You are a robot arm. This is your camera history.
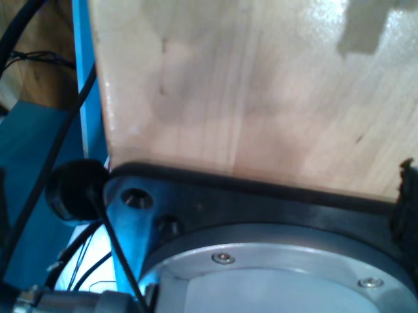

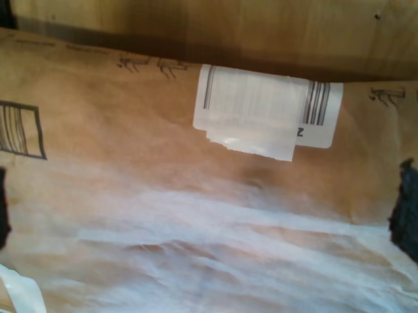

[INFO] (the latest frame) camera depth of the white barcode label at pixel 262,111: 212 mm
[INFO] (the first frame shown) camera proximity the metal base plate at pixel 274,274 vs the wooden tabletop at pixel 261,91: the wooden tabletop
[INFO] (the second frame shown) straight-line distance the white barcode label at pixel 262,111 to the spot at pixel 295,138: 22 mm
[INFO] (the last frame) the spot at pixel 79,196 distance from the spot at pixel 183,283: 113 mm
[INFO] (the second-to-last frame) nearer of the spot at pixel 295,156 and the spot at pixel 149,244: the spot at pixel 295,156
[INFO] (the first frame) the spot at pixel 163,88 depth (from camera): 117 mm
